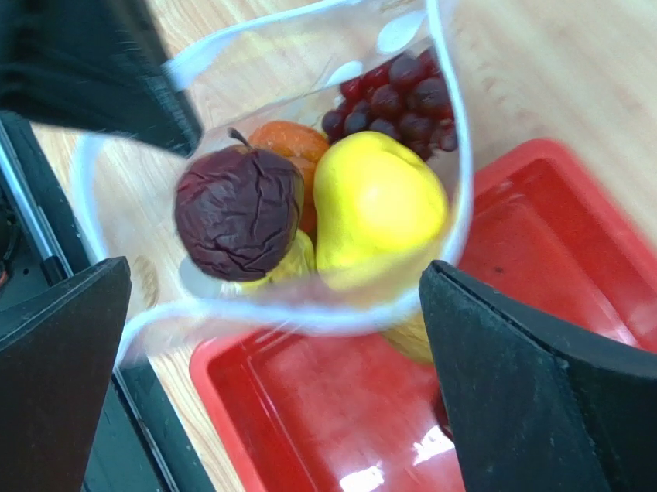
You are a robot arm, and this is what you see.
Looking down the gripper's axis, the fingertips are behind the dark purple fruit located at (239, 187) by three inches.
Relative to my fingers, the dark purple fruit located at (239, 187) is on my left.
